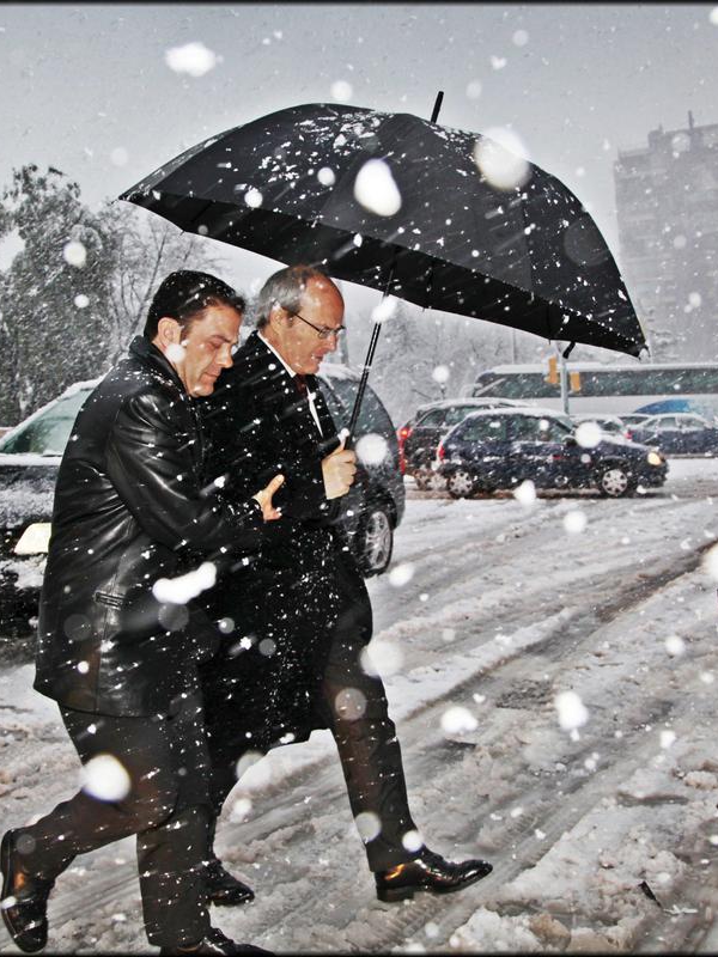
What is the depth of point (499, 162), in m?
2.94
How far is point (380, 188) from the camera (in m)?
2.64
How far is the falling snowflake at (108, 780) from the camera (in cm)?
226.4
